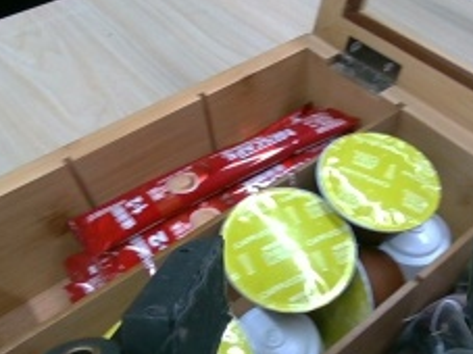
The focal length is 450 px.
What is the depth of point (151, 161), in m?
0.226
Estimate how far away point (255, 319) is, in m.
0.188
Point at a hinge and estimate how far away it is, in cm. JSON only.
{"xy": [359, 63], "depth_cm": 24.3}
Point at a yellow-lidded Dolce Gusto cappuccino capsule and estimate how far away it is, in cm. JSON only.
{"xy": [290, 244], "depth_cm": 17.5}
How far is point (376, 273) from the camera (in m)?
0.188
